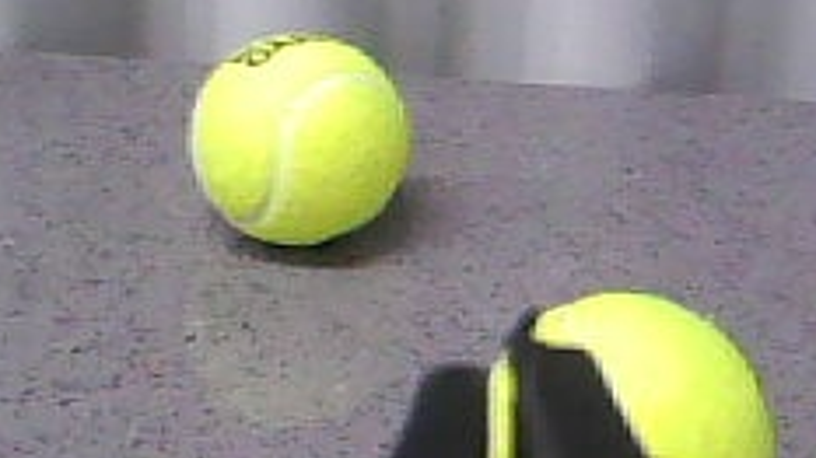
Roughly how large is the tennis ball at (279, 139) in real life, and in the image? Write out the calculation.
True size ≈ 6.7 cm
Opposite edges: (190, 139), (408, 139)
Size in pixels = 408 − 190 = 218 px
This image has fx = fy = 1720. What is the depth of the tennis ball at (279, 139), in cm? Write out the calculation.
Depth = focal length × true size ÷ size in pixels = 1720 × 6.7 ÷ 218 = 52.9 cm
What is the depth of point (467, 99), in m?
0.677
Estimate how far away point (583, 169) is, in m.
0.619
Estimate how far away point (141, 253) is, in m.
0.534
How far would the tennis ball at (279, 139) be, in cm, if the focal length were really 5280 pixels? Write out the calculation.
Depth = focal length × true size ÷ size in pixels = 5280 × 6.7 ÷ 218 = 162.3 cm
